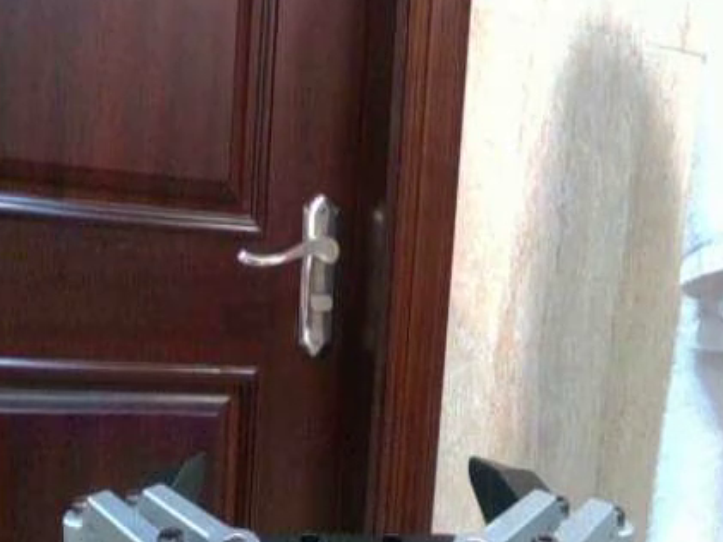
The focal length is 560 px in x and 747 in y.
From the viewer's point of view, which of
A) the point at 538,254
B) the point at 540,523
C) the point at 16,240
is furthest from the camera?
the point at 538,254

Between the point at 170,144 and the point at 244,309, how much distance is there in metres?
0.168

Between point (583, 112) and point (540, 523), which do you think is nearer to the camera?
point (540, 523)

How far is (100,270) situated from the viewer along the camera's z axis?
609 millimetres

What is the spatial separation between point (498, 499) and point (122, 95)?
0.572 m

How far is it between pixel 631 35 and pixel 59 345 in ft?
2.378

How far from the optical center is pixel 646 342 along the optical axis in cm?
72.8

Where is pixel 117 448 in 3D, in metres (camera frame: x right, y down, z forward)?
(-0.285, 0.156, 0.624)

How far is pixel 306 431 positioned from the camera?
0.692m

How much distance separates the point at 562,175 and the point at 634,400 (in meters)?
0.235

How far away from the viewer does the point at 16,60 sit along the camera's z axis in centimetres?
57.7

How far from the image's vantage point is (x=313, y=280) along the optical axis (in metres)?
0.675

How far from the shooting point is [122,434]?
0.624 metres

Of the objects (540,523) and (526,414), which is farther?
(526,414)

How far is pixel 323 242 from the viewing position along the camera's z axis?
67.9cm

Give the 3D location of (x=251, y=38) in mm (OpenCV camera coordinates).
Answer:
(-132, -207, 657)

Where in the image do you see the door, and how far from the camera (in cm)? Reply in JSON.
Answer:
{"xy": [62, 211], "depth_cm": 59.5}

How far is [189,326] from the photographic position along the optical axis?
64.3cm
